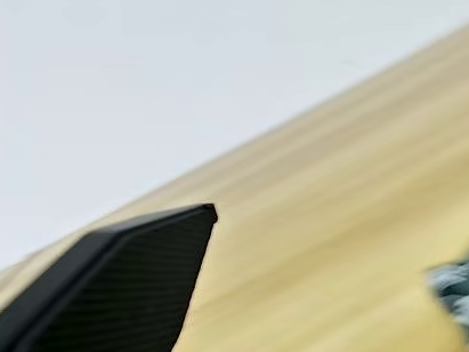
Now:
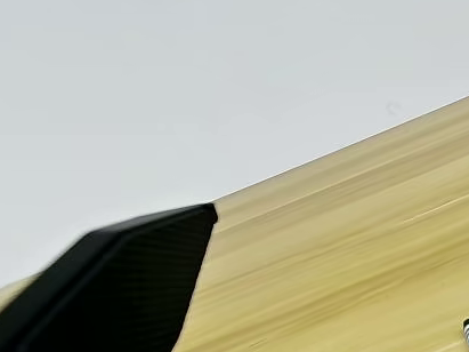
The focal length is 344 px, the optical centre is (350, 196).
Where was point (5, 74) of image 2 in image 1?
out of view
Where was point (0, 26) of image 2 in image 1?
out of view
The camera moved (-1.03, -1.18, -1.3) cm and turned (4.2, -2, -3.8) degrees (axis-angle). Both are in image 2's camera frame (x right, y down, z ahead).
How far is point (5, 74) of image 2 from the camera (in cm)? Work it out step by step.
Same point in image 1: out of view, so can't triangulate
Estimated depth ≈ 60.6 cm
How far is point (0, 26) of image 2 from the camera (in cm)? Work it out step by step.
Same point in image 1: out of view, so can't triangulate
Estimated depth ≈ 57.5 cm
